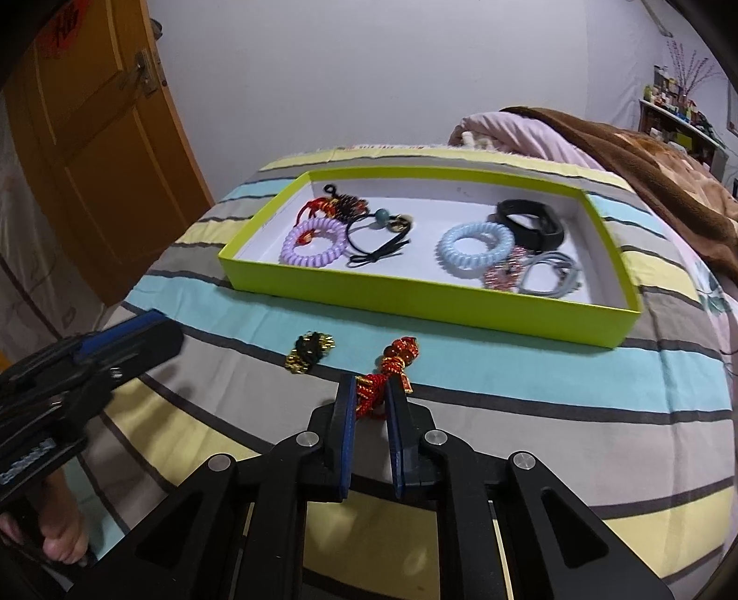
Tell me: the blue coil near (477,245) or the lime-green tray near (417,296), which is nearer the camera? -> the lime-green tray
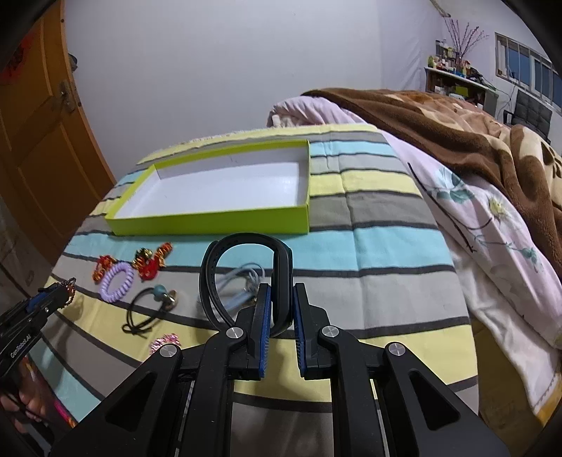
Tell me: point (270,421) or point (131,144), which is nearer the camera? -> point (270,421)
